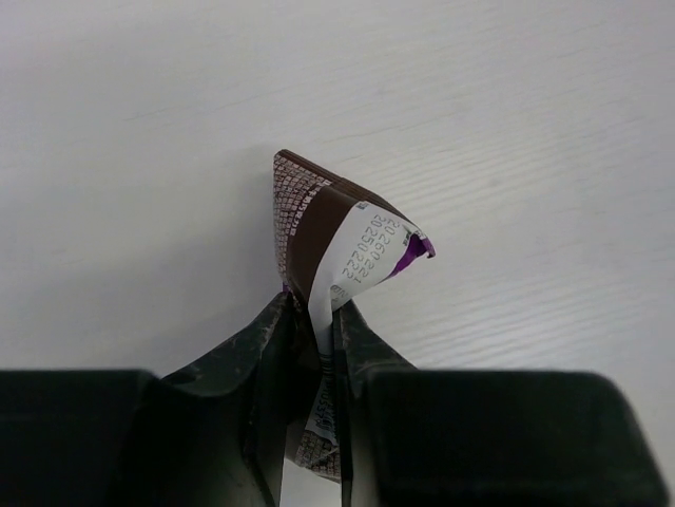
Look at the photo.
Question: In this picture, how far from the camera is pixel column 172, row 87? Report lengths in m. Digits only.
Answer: 0.164

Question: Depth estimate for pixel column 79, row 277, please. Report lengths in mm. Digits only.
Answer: 164

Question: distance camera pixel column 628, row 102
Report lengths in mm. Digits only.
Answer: 175

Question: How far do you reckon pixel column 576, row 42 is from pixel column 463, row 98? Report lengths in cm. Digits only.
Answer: 5.5

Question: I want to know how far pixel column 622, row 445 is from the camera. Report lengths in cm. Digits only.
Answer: 3.0

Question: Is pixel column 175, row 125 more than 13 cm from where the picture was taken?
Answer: Yes.

